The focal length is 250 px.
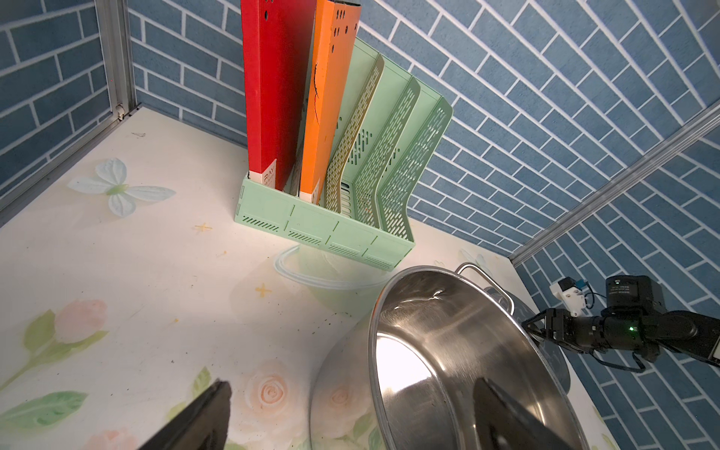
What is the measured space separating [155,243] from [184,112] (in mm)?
340

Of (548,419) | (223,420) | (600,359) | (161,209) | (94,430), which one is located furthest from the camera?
(600,359)

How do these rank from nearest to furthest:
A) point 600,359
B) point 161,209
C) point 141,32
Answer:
point 161,209, point 141,32, point 600,359

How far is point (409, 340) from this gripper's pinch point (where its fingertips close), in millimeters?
359

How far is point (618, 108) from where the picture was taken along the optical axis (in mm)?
590

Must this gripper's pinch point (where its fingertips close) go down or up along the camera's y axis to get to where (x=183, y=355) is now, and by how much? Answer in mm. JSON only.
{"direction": "down", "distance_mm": 73}

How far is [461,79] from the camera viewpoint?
53.1 cm

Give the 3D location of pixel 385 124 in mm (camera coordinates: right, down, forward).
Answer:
(76, -250, 579)

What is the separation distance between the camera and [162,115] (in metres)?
0.51

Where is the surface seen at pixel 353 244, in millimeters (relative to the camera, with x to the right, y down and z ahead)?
(2, 7, 491)

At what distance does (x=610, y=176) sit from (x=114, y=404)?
3.690 ft

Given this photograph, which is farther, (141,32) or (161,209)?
(141,32)

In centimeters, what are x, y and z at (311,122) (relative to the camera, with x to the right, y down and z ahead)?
(-5.4, -14.9, 33.9)

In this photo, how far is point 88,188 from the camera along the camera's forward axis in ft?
1.16

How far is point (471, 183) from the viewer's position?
0.71 metres

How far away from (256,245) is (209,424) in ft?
1.22

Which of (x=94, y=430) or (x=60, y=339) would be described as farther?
(x=60, y=339)

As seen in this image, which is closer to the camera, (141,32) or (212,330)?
(212,330)

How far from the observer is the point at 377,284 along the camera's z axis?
1.654 feet

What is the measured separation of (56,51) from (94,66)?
8.4 cm

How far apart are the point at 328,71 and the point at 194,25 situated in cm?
33.2

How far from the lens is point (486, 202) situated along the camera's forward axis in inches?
29.98

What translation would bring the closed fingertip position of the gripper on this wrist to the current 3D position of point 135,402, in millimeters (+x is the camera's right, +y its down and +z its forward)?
(-217, 100, 156)

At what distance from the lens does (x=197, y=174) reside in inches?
18.06

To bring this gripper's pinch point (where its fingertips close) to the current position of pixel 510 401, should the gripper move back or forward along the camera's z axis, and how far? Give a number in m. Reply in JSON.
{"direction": "back", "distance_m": 0.022}

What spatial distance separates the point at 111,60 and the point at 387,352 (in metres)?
0.68

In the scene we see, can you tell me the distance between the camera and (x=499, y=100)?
1.852 feet
